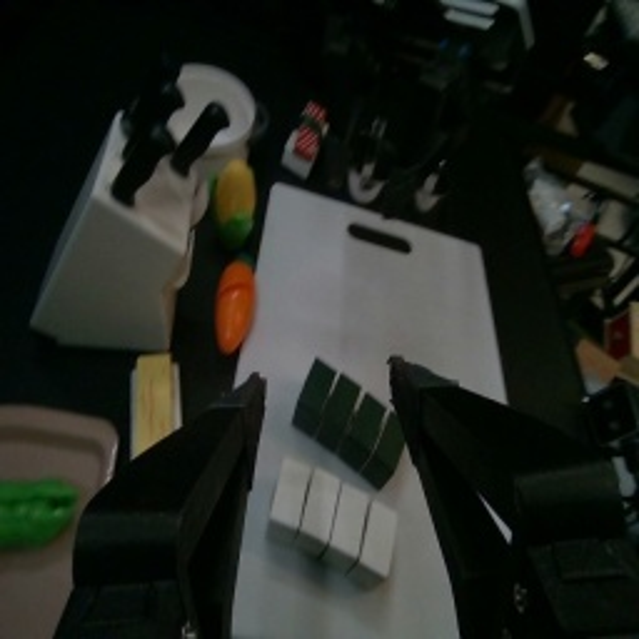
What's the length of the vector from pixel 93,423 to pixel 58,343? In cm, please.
7.2 centimeters

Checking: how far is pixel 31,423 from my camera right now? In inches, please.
11.3 inches

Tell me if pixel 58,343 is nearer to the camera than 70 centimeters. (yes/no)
yes

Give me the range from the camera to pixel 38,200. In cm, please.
38.6 centimeters

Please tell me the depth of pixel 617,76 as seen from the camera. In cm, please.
72.3 centimeters

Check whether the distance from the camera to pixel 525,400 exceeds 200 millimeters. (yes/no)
yes

